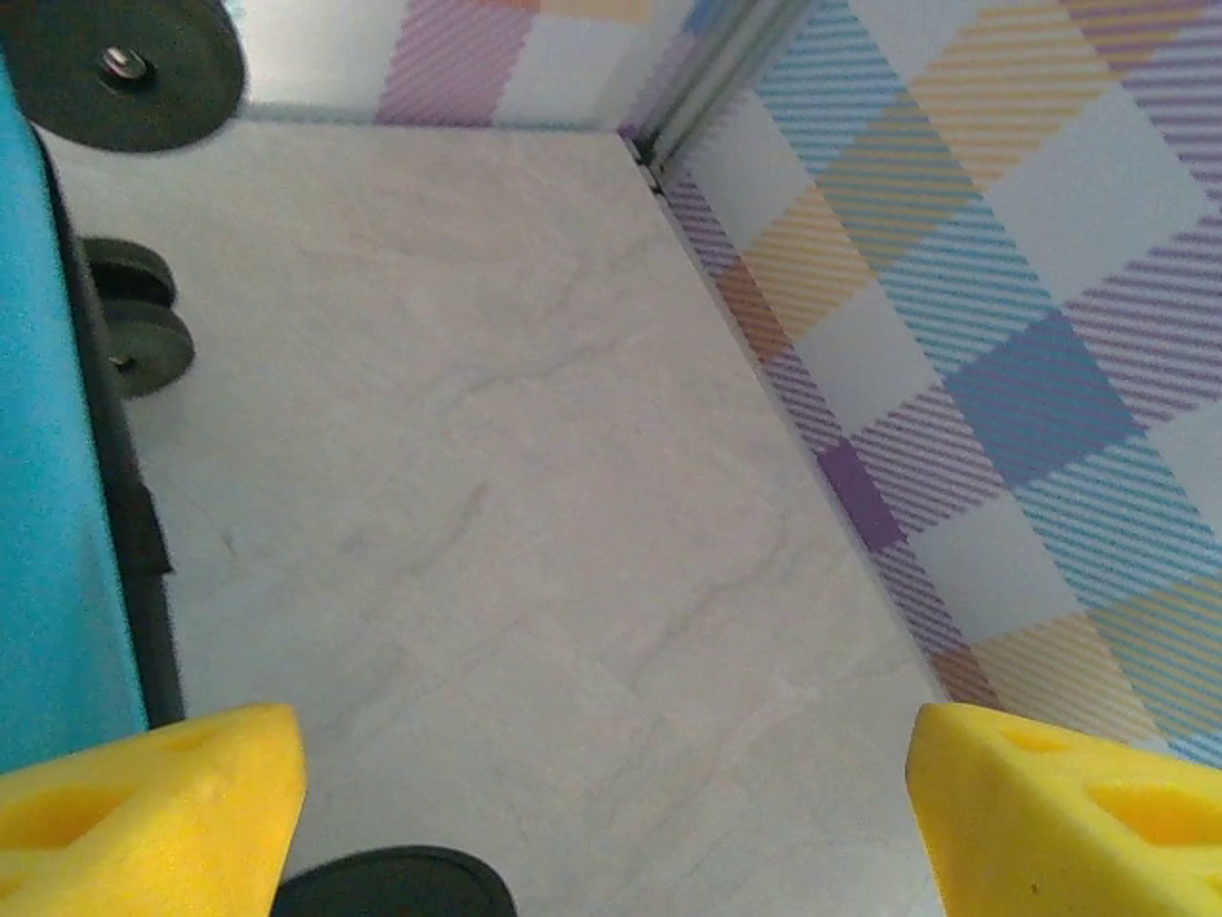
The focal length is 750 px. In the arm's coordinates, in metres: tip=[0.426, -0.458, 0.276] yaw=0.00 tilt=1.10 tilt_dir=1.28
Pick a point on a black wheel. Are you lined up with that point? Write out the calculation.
Black wheel: pixel (149, 339)
Spot straight below the gripper: (266, 872)
Gap right in the image ≈ -0.093 m
Gap up in the image ≈ 0.179 m
Image right, in the arm's axes = (cos(yaw), sin(yaw)) = (cos(0.00), sin(0.00)) = (1.000, 0.000)
Image up, in the arm's axes = (-sin(yaw), cos(yaw)) = (0.000, 1.000)
Move = gap right × image right + gap up × image up = -0.093 × (1.000, 0.000) + 0.179 × (0.000, 1.000) = (-0.093, 0.179) m
Goal = tip + move = (0.426, -0.458) + (-0.093, 0.179) = (0.333, -0.279) m
Distance to move = √((-0.093)² + 0.179²) = 0.202 m
Lined up (within 0.02 m)? 0.202 ≥ 0.02, so no
